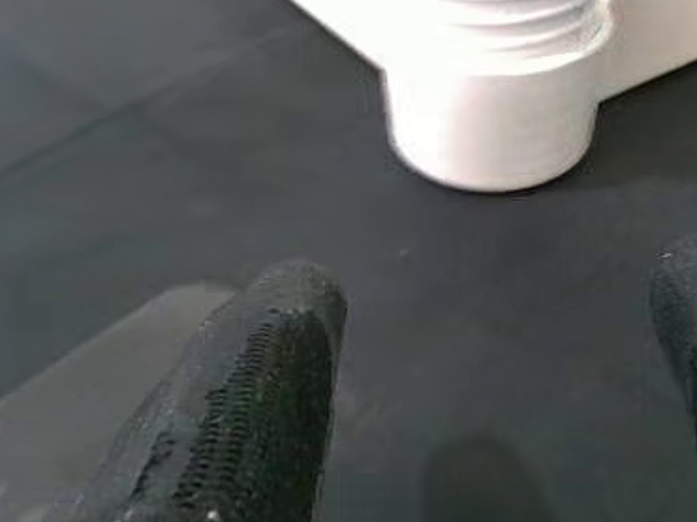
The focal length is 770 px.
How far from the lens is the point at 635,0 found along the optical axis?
7.54 inches

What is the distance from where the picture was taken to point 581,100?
179mm

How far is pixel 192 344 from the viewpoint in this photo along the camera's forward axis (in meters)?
0.08

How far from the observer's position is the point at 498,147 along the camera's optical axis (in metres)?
0.18

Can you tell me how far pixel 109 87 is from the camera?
25.2 centimetres

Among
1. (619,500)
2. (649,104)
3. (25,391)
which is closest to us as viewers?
(619,500)

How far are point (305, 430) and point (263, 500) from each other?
0.040 ft

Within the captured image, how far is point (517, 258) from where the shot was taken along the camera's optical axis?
0.579 ft

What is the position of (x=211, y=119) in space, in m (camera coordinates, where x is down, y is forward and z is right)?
(-0.042, 0.232, -0.040)

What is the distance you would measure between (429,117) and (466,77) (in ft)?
0.06

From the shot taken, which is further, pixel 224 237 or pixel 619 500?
pixel 224 237

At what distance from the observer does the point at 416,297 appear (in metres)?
0.17

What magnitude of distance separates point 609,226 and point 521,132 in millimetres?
32

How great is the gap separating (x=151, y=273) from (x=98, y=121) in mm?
74

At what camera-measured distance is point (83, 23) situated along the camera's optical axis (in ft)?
0.94

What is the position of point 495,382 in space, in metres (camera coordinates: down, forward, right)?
(0.024, 0.151, 0.029)

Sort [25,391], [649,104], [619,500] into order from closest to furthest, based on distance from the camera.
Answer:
[619,500] < [25,391] < [649,104]

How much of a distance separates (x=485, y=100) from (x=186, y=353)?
11.4 cm

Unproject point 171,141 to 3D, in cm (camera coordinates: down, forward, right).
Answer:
(-3.4, 22.5, -5.0)

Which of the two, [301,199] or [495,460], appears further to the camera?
[301,199]

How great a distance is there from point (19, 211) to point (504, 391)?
0.14 metres

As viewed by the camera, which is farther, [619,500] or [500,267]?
[500,267]

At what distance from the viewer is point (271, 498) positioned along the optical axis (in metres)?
0.07
